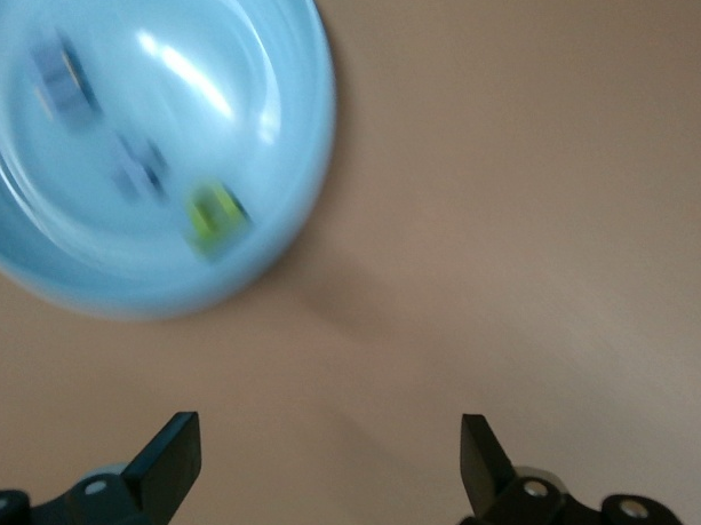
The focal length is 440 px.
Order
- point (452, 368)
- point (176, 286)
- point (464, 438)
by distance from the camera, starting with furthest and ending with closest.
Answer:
point (452, 368) > point (176, 286) > point (464, 438)

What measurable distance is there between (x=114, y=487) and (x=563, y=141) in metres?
0.229

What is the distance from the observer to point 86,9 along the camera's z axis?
0.217m

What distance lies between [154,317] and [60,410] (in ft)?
0.260

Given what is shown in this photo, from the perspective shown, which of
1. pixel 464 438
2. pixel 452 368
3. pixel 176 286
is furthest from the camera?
pixel 452 368

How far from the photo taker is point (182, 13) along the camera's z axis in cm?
21.5

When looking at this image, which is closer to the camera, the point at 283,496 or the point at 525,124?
the point at 525,124

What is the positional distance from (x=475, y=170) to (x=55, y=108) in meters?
0.211

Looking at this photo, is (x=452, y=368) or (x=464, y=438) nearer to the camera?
(x=464, y=438)

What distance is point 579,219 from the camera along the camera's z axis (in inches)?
8.78

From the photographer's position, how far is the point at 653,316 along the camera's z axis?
0.227 metres

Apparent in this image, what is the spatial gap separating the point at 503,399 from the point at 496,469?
5.14 inches

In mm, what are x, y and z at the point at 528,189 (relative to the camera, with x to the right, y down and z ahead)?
(90, -37, 223)

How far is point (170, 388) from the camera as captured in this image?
243 millimetres

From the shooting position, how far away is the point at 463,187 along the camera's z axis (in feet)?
0.735

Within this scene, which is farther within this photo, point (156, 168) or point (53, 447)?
point (53, 447)

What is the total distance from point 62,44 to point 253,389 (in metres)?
0.197

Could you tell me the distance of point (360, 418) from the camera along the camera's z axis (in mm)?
240

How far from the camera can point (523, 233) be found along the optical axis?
22.5 cm

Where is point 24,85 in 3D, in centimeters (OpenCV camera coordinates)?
(-16.1, -8.7, 22.2)

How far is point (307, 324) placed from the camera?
0.773 ft

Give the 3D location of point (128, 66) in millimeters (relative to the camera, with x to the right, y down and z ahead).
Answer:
(-109, -96, 219)
